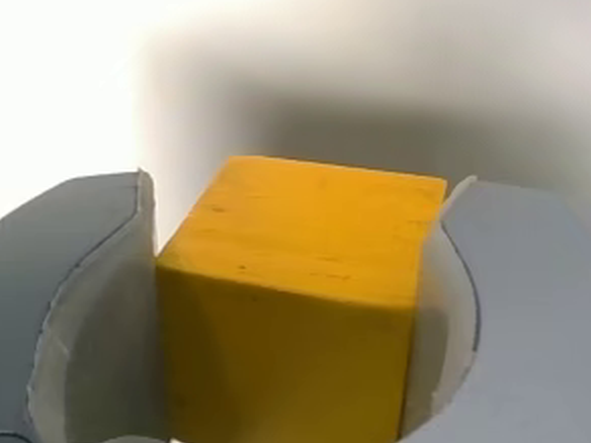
Prompt: Camera-to-surface at (229, 221) range?
Response: 13.0 cm

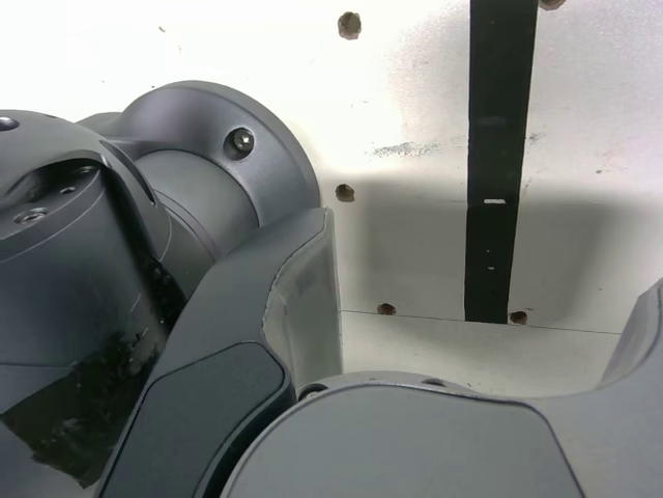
Prompt: Camera-to-thin black strip at pixel (497, 157) range?
Response: 15.4 cm

